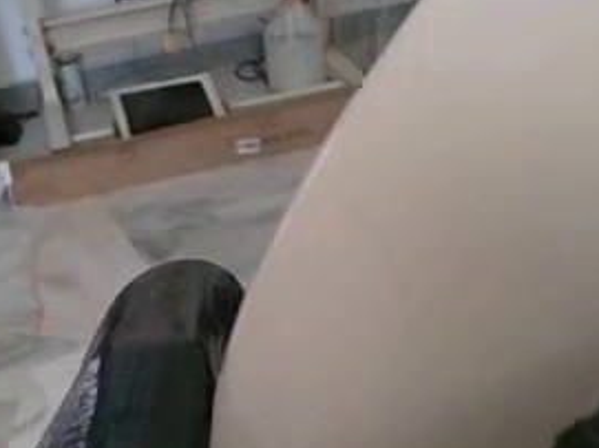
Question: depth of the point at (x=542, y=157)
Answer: 5.6cm

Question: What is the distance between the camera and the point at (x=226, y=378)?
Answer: 6.0cm

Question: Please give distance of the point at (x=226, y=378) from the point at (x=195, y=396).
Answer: 0.6cm

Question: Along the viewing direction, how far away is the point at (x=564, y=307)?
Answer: 5.8cm

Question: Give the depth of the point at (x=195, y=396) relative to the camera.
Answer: 6.5cm

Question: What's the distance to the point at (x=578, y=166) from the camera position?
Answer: 5.5cm

